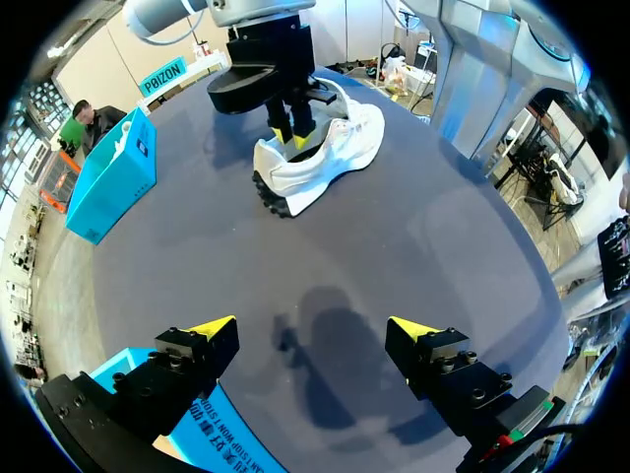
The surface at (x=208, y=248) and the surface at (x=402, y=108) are 55.1 centimetres apart.
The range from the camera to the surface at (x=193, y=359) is 6.1 centimetres.
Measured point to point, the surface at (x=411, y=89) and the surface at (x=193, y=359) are 256.2 centimetres apart.
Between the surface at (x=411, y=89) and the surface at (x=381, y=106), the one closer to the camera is the surface at (x=381, y=106).
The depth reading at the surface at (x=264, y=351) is 25.3 centimetres.
